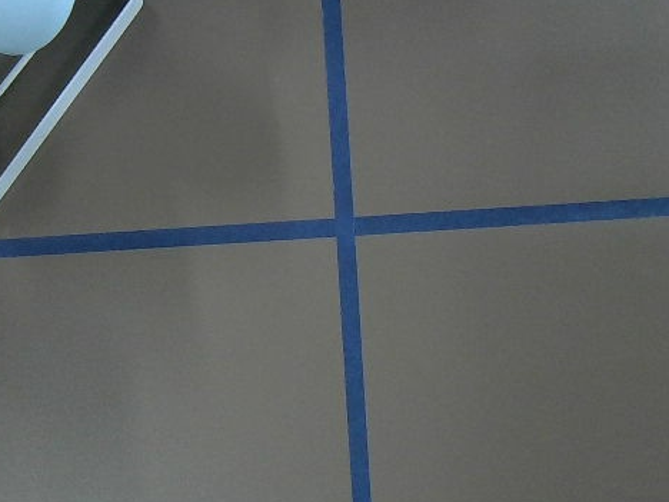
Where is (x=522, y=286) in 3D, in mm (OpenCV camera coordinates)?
(97, 19, 351)

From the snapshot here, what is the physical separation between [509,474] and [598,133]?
0.600 ft

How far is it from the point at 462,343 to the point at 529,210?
0.254ft

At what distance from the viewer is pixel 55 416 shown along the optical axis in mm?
351

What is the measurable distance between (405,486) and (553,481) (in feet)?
0.255

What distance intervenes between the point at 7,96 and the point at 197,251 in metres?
0.129

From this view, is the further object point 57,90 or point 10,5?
point 57,90

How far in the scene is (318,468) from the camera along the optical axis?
35.4 cm

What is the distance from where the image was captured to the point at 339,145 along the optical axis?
34.6cm

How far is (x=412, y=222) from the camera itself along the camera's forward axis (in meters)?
0.349

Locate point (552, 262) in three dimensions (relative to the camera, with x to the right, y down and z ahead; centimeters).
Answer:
(11.3, 0.6, 35.0)

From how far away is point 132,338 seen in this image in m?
0.350

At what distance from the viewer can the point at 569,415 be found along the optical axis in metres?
0.354

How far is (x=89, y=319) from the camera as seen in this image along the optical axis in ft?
1.145

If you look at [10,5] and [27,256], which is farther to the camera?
[27,256]

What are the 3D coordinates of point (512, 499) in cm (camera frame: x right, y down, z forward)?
(9.3, 13.1, 35.6)

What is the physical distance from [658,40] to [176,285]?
27.9 centimetres

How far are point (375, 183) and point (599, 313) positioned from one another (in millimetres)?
134

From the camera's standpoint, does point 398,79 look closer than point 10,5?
No

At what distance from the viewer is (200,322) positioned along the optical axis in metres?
0.350

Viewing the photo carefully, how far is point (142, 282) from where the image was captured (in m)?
0.348
